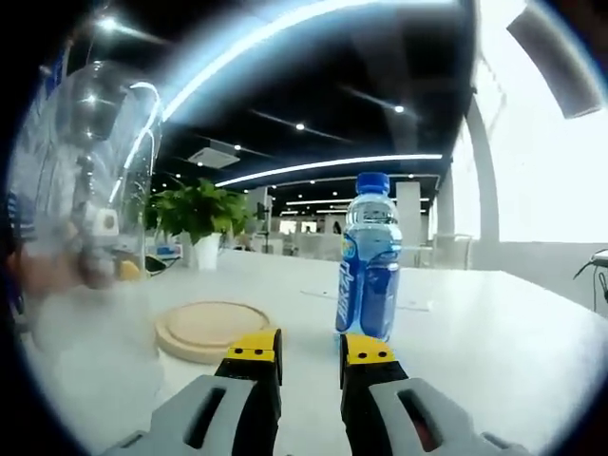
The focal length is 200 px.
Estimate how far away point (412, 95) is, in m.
2.070
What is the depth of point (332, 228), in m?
4.930
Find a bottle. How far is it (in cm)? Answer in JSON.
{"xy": [372, 235], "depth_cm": 19.5}
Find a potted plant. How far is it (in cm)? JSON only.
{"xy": [201, 213], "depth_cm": 56.6}
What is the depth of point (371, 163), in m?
4.220
